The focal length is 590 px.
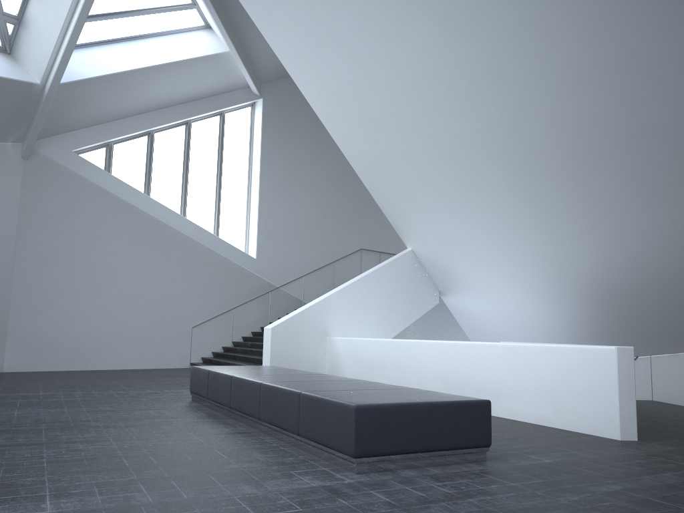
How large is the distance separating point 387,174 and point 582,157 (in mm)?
6207

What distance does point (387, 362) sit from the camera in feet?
38.1

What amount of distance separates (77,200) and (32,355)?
14.4 feet

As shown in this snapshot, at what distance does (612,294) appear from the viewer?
11.2 m

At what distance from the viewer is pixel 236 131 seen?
21262 millimetres

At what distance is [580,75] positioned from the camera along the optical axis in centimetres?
757

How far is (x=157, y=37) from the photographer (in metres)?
17.3

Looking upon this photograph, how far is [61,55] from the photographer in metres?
13.6

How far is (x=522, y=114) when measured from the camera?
8995mm

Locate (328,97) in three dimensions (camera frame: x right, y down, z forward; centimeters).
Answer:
(-31, -362, 1346)

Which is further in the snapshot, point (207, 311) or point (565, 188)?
point (207, 311)

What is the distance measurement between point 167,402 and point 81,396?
1730mm

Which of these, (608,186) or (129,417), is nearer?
(129,417)

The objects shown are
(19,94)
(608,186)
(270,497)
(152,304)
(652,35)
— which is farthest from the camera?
(152,304)

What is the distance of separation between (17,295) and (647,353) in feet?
49.4

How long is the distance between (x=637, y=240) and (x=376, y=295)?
7634 mm

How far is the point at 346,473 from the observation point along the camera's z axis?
497cm

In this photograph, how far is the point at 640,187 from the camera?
8.37 m

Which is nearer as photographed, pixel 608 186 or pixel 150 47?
pixel 608 186

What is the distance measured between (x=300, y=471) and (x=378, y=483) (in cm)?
72

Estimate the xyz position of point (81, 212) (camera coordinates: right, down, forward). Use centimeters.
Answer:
(-734, -123, 1671)

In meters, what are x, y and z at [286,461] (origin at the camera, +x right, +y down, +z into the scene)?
(-0.50, 1.86, 5.38)

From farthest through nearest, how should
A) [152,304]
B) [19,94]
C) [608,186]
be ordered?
[152,304], [19,94], [608,186]
